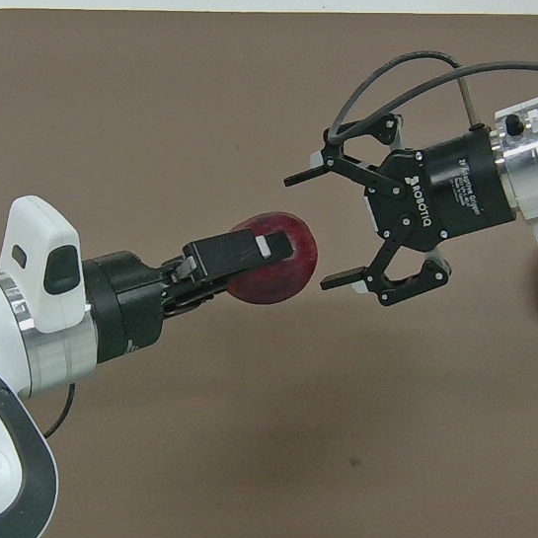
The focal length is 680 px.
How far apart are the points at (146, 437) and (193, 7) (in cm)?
58.3
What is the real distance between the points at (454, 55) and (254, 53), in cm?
27.5
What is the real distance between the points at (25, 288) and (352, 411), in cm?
53.3
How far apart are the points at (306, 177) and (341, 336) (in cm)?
36.6
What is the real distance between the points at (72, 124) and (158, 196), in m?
0.152
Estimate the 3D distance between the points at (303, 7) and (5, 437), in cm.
75.4
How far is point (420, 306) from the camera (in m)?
0.884
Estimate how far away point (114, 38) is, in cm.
92.5
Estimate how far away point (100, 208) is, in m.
0.893
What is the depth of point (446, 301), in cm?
88.5
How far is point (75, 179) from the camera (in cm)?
89.2
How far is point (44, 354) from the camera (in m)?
0.439
